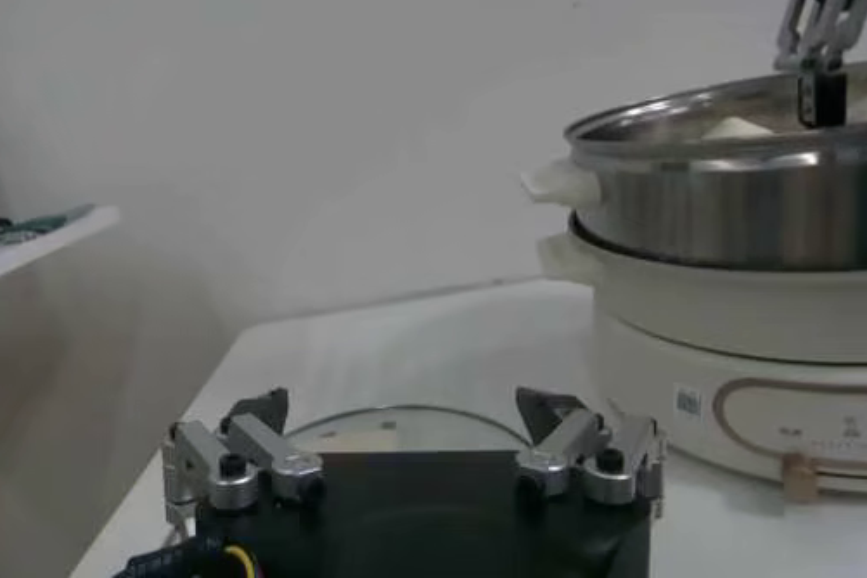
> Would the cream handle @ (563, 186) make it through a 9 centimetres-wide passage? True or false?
true
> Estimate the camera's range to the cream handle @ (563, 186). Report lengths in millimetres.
392 millimetres, roughly.
